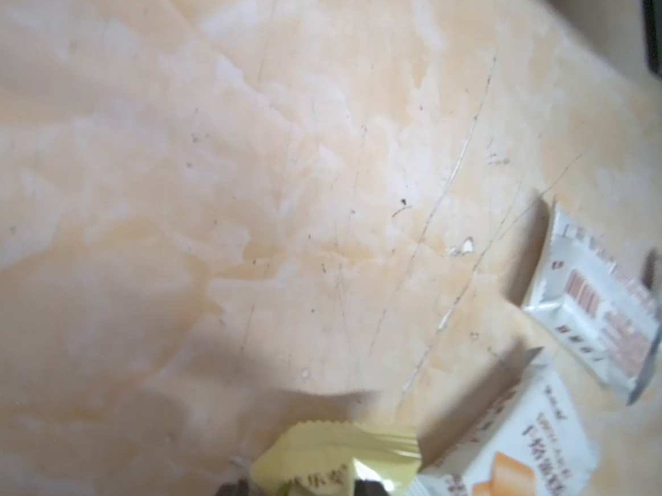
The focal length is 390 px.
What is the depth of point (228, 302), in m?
0.122
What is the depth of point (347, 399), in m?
0.134
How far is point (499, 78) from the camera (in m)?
0.182
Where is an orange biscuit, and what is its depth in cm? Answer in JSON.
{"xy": [510, 475], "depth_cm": 13.8}
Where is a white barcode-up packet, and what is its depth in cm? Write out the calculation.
Position in the image: (586, 299)
Endpoints: (558, 341), (624, 270)
Apparent size = √((624 − 558)² + (341 − 270)²) = 97 px
True size ≈ 4.4 cm
Depth = focal length × true size ÷ apparent size = 390 × 4.4 ÷ 97 = 17.7 cm
